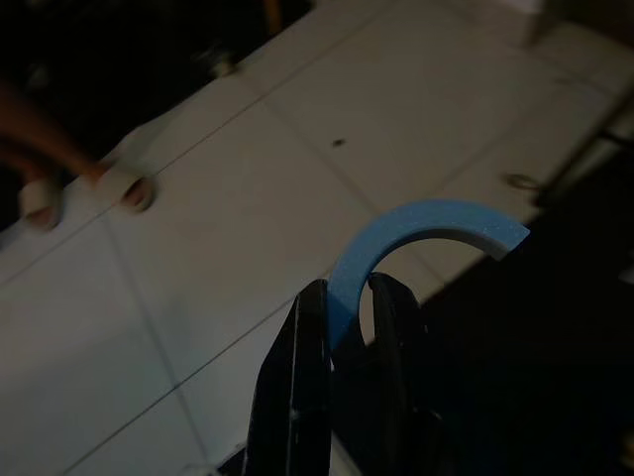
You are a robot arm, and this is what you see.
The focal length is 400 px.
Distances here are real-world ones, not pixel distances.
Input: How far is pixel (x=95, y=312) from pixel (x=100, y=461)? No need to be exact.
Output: Approximately 308 mm
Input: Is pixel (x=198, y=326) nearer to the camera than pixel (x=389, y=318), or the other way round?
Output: Pixel (x=389, y=318)
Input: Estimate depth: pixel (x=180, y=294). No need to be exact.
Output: Approximately 875 mm
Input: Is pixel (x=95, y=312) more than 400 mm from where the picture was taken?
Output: Yes
